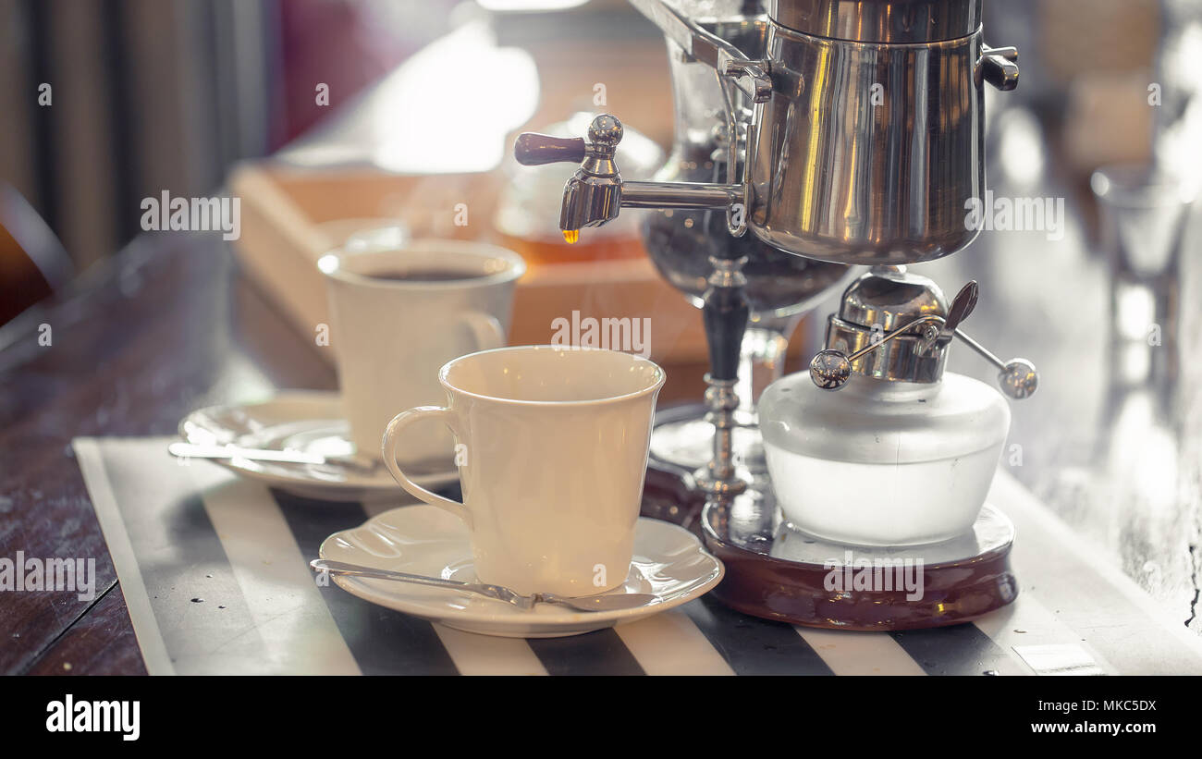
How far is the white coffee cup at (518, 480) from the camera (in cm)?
103.7
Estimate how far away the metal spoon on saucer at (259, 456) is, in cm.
117.6
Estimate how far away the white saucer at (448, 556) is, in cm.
106.9
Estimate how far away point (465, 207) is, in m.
1.498
